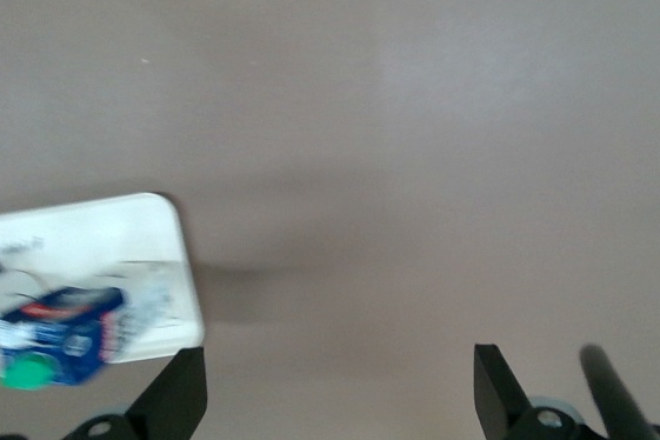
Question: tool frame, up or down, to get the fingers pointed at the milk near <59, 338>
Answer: down

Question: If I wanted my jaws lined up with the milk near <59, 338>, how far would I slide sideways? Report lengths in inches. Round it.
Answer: left: 10

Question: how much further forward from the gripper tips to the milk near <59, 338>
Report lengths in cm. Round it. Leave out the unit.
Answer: 22

